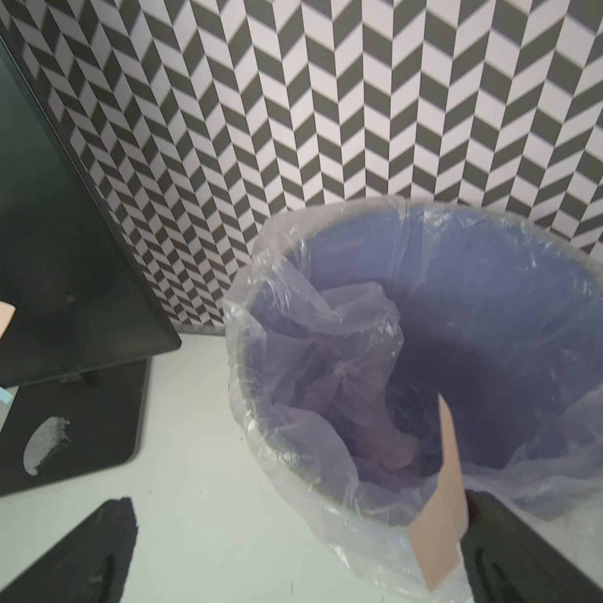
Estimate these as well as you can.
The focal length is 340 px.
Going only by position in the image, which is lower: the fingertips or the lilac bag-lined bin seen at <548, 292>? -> the fingertips
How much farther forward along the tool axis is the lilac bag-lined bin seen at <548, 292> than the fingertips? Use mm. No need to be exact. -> ~169mm
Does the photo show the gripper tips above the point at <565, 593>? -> yes
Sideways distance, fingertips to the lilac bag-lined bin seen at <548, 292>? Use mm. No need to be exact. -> 203mm to the right
